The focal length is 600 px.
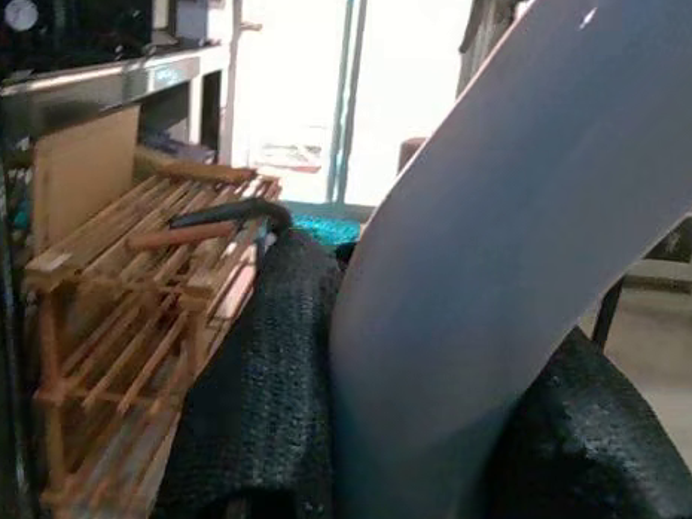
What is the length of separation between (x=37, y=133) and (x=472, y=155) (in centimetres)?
80.1

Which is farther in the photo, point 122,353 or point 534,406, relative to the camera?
point 122,353

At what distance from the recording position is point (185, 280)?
2.660ft

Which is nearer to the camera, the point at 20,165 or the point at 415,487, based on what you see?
the point at 415,487

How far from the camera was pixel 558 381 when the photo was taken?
6.3 centimetres

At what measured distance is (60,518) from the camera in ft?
2.808

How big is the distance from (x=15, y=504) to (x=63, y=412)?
0.122 m

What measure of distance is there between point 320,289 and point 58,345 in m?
0.815

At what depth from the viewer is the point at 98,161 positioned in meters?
0.961

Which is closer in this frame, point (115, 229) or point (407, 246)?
point (407, 246)

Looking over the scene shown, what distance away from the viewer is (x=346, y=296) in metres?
0.067

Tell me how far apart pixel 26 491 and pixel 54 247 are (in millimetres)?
317

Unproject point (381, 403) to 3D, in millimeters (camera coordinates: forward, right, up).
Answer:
(63, 4, -15)

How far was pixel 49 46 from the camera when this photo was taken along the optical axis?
968 mm

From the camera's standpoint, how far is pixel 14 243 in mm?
716

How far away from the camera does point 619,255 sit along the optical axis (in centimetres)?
6.0

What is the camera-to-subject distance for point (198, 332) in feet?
2.545

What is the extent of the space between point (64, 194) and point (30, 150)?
120 mm

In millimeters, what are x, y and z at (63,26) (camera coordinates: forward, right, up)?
(1012, -494, 408)

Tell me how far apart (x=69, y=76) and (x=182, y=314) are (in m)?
0.358

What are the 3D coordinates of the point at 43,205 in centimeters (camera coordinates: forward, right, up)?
(79.1, -40.3, 7.2)
